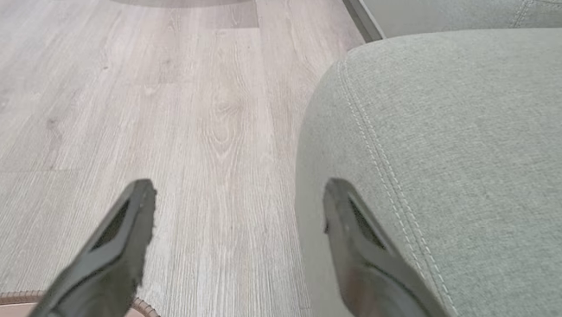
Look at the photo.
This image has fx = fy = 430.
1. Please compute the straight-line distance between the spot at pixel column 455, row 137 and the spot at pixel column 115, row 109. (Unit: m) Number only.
0.787
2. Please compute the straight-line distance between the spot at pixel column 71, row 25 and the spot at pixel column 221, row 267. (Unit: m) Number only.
1.012
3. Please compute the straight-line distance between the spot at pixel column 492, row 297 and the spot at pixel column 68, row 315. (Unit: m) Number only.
0.239
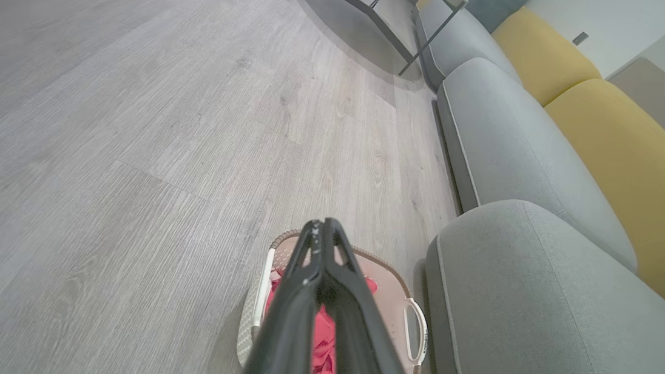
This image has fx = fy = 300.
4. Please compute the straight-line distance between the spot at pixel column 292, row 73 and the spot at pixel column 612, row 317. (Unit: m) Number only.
1.059
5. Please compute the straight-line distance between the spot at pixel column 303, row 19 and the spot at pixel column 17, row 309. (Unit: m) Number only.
1.410
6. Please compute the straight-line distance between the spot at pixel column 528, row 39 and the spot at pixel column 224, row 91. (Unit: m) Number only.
2.355
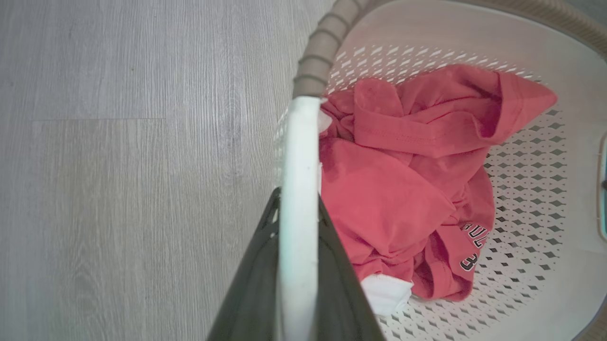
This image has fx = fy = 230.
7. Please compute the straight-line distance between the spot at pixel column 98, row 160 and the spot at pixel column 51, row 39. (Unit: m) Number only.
0.213
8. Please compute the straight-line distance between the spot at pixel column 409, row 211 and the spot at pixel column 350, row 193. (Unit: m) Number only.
0.048
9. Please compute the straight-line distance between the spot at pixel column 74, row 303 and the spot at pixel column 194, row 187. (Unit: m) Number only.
0.217
